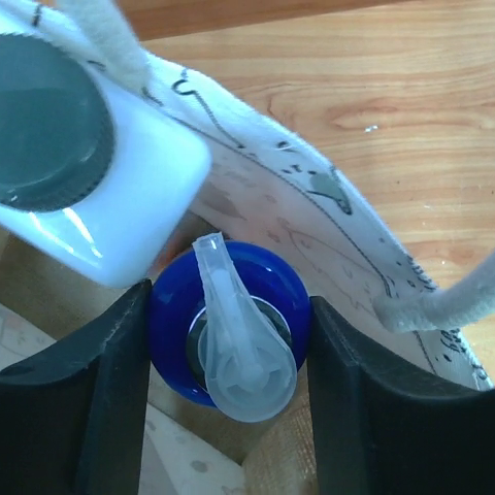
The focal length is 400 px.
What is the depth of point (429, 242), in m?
0.278
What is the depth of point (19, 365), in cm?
7.7
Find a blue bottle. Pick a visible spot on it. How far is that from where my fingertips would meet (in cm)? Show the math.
Where the fingertips would meet: at (234, 301), depth ≈ 14.9 cm
Blue bottle: at (228, 304), depth ≈ 10.5 cm
Forward = object depth - fingertip depth = 10.5 - 14.9 = -4.4 cm
Right of the fingertips ≈ -0.1 cm
Down from the fingertips ≈ -0.5 cm
Total distance = √(forward² + right² + down²) = √((-4.4)² + (-0.1)² + (-0.5)²) = 4.4 cm
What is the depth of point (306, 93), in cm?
26.8
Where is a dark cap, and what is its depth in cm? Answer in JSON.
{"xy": [20, 124], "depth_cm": 8.1}
